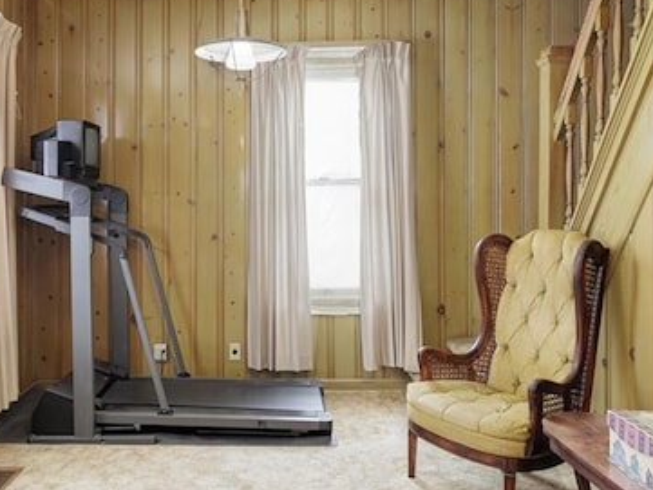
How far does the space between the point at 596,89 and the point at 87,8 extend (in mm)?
3177

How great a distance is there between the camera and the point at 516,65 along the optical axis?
4.21 meters

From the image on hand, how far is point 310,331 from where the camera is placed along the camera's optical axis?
4139 mm

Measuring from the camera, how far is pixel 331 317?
13.9 ft

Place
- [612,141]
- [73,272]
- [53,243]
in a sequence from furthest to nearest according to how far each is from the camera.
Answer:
[53,243], [73,272], [612,141]

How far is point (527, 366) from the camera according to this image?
2.90m

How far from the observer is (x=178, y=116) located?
4100mm

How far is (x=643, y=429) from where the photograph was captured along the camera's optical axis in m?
1.76

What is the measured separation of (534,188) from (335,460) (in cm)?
226

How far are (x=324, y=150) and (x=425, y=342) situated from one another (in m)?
1.45

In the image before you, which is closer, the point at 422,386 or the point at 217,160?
the point at 422,386

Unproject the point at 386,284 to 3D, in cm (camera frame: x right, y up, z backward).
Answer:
(37, -25, -410)

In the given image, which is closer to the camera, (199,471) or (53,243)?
(199,471)

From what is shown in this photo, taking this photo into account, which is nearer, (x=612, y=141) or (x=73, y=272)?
(x=612, y=141)

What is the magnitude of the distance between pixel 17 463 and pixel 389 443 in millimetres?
1894

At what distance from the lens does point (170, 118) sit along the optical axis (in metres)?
4.10

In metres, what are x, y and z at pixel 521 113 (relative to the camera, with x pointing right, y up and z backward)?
(1.28, 0.88, -4.23)

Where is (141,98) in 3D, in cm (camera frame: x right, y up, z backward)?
(-126, 100, -408)

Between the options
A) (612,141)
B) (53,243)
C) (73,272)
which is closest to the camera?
(612,141)

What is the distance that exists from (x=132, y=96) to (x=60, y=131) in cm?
81

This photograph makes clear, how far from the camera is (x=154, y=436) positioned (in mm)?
3308

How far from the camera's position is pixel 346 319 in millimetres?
4250

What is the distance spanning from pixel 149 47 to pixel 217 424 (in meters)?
2.49
